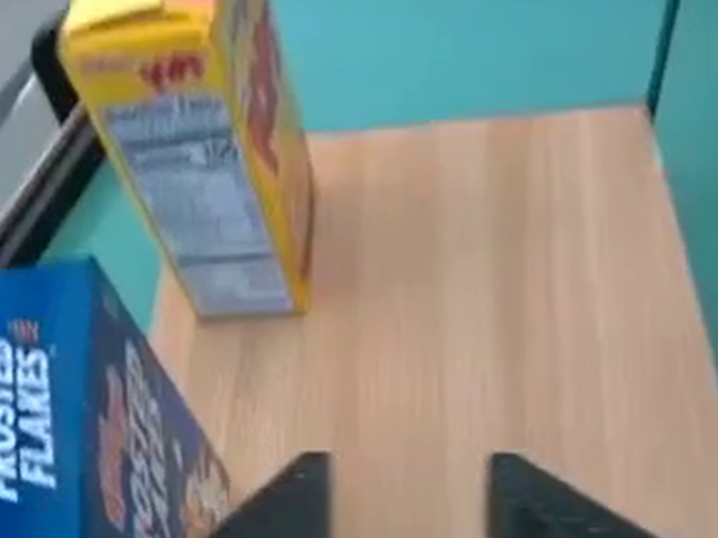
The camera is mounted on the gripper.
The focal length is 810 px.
Of the blue box at x=6, y=462 and the spot at x=255, y=235, the one sitting further away is the spot at x=255, y=235.
The picture puts the yellow box at x=195, y=103 at a depth of 22.2 centimetres.
The camera is separated from the spot at x=165, y=305 by 30.4 centimetres.
Looking at the spot at x=405, y=26 and the spot at x=624, y=506, what sits nearer the lens is the spot at x=624, y=506.
